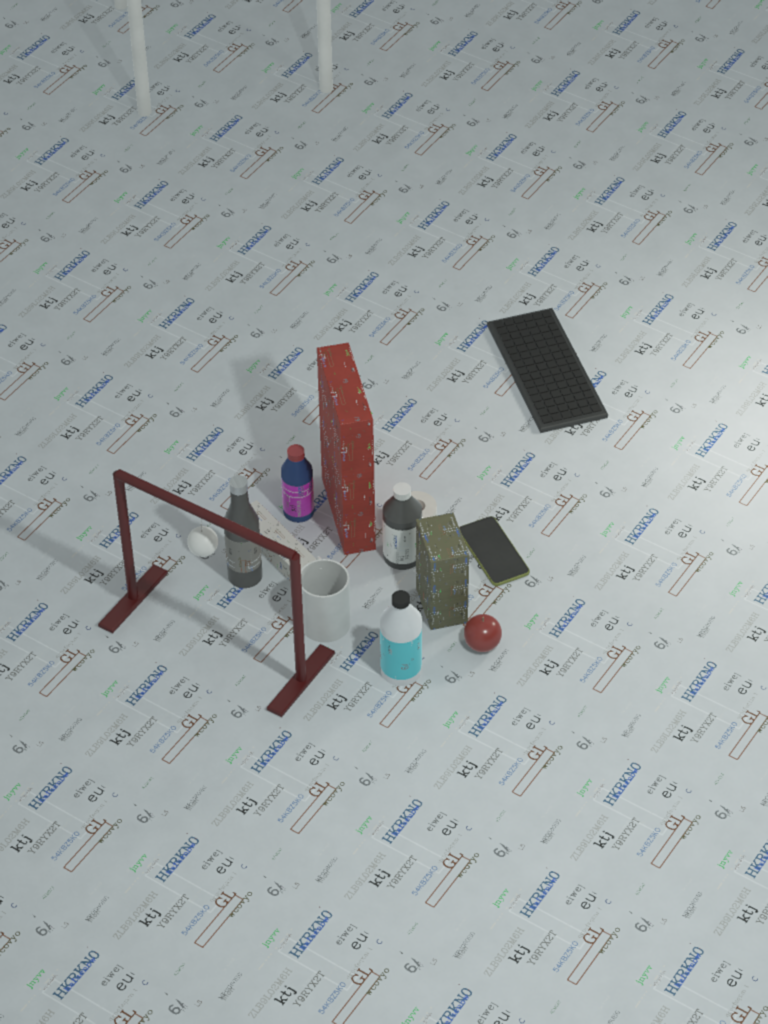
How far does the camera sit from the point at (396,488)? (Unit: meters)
4.29m
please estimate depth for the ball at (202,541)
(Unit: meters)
4.09m
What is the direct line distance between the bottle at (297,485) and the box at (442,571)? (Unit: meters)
0.35m
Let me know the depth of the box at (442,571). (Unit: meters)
4.19m
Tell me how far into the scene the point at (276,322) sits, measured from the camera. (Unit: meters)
4.82m
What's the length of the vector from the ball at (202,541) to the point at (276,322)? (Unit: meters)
0.84m
